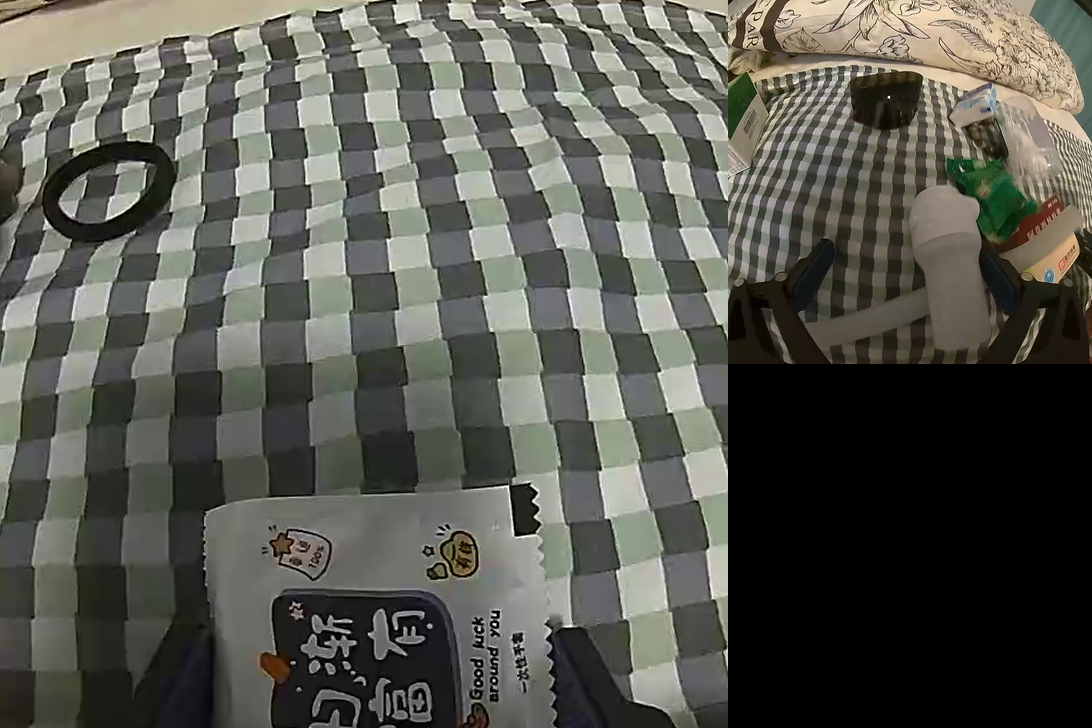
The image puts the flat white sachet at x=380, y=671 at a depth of 105mm.
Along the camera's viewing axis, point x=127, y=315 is 157mm out.
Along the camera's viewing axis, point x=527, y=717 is 100mm out.
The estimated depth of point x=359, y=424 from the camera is 134mm.
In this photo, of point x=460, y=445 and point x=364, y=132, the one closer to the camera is point x=460, y=445.
